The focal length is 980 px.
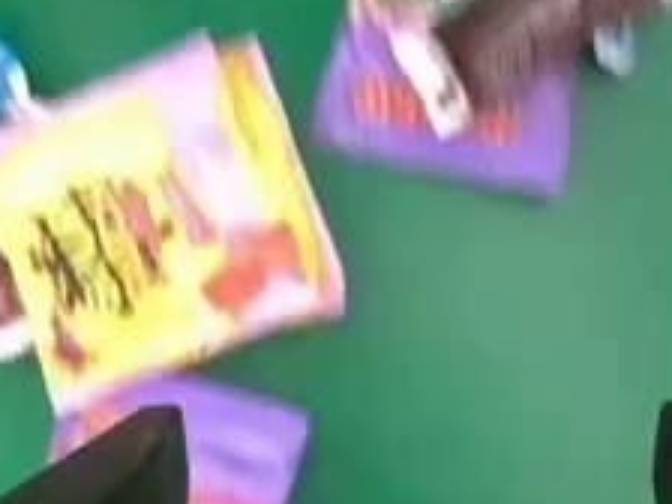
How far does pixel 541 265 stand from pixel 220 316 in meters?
0.093

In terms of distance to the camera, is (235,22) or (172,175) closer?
(172,175)

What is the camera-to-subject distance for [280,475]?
264 millimetres

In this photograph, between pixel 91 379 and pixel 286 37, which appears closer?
pixel 91 379

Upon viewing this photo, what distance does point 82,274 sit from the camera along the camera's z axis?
0.879 ft

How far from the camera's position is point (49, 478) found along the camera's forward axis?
0.272 feet

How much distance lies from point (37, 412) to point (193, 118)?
3.76 inches

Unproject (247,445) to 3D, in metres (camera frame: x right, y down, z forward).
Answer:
(-0.024, 0.053, 0.265)

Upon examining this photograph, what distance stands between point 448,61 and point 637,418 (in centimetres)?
11.4

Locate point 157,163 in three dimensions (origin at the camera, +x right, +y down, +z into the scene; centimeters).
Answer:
(-4.9, -2.4, 27.1)

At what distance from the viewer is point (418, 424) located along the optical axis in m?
0.277

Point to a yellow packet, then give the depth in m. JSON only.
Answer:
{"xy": [145, 214], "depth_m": 0.269}

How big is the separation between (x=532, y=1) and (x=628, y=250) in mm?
75

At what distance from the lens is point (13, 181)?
10.74 inches

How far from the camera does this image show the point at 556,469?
275mm

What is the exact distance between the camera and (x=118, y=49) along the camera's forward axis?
29.5 cm

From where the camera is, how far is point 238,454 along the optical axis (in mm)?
265

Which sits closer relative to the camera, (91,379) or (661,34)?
(91,379)
